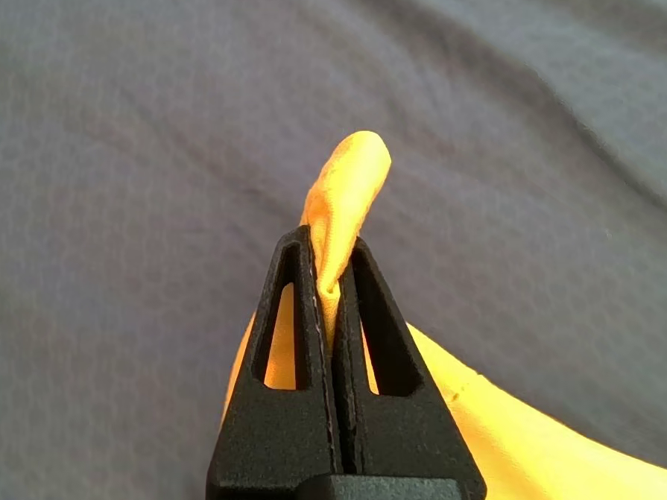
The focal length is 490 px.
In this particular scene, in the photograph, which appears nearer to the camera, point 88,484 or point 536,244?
point 88,484

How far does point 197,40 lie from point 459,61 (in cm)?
10.3

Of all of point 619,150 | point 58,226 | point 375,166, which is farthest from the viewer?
point 619,150

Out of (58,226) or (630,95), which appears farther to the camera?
(630,95)

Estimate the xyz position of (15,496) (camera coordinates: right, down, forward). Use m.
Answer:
(-0.096, 0.075, 0.133)

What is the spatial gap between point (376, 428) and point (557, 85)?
0.17 meters

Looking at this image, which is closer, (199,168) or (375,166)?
(375,166)

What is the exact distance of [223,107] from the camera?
0.584 ft

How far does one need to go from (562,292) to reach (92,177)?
169 mm

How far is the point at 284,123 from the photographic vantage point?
7.08 inches

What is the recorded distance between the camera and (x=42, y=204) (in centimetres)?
15.7

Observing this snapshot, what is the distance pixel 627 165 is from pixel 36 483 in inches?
9.06

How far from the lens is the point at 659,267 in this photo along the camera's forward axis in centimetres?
18.4

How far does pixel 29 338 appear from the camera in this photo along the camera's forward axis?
14.5 cm

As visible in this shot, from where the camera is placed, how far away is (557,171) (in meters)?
0.19

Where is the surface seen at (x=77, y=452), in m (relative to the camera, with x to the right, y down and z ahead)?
(-0.079, 0.062, 0.139)

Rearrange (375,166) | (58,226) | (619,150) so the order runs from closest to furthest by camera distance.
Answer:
(375,166) → (58,226) → (619,150)

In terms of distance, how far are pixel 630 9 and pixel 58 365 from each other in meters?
0.26

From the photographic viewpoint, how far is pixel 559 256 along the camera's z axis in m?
0.18

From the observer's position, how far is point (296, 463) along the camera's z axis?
0.234 ft

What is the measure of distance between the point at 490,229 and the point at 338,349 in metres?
0.10

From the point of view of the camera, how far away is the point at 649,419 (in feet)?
0.55

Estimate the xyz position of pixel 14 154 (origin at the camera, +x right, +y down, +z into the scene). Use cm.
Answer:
(-11.4, -3.4, 16.1)
